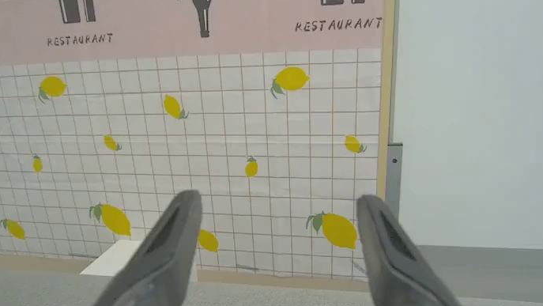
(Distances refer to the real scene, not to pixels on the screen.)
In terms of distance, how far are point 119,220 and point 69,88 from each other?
1.187ft

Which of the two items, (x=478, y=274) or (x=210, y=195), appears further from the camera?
(x=478, y=274)

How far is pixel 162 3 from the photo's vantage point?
0.851 meters

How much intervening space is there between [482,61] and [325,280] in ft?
2.096

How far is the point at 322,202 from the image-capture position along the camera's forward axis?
35.48 inches

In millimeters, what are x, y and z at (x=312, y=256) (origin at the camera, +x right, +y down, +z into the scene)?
(100, 253, 943)

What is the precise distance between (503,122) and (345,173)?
1.375ft

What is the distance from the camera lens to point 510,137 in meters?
0.952

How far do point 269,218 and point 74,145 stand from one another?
539 millimetres

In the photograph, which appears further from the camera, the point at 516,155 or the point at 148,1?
the point at 516,155

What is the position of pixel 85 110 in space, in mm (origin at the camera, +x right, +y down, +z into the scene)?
(-462, -106, 956)

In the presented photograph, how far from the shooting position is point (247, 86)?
86.4 centimetres

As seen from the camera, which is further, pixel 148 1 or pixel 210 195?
pixel 210 195

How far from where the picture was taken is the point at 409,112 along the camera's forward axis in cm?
98.2

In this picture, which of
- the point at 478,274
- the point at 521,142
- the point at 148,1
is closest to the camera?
the point at 148,1

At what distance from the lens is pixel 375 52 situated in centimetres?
79.6

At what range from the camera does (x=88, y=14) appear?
2.910 ft

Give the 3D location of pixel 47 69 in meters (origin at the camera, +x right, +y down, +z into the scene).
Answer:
(-0.551, -0.207, 0.944)

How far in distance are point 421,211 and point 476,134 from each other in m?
0.240

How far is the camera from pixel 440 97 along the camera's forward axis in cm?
95.9

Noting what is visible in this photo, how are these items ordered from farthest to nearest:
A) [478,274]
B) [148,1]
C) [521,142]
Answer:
[478,274]
[521,142]
[148,1]

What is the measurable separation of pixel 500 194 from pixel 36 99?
1.206 metres

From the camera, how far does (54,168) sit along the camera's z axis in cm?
102.1
